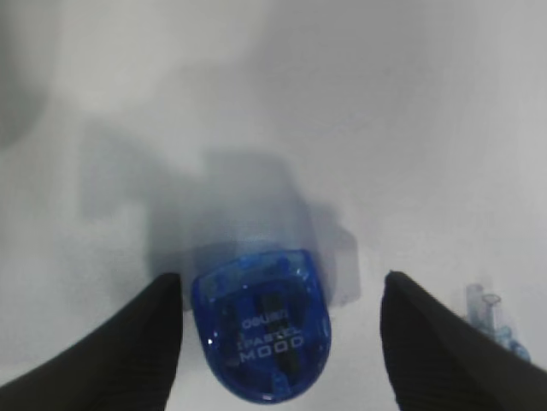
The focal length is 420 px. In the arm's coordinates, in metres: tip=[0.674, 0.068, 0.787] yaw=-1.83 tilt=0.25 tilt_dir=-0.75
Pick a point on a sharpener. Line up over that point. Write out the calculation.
Sharpener: at (261, 330)
Where the gripper would land: (282, 302)
Gap right in the picture ~ -0.006 m
Gap up in the picture ~ -0.004 m
Picture right, in the arm's axes = (cos(yaw), sin(yaw)) = (cos(-1.83), sin(-1.83)) = (-0.256, -0.967)
Picture up, in the arm's axes = (-sin(yaw), cos(yaw)) = (0.967, -0.256)
Move = gap right * picture right + gap up * picture up = -0.006 * (-0.256, -0.967) + (-0.004) * (0.967, -0.256) = (-0.002, 0.007) m
Goal = tip + move = (0.674, 0.068) + (-0.002, 0.007) = (0.672, 0.075) m
Distance to move = sqrt((-0.002)**2 + 0.007**2) = 0.007 m
Lined up before moving (within 0.02 m)? 0.007 < 0.02, so yes
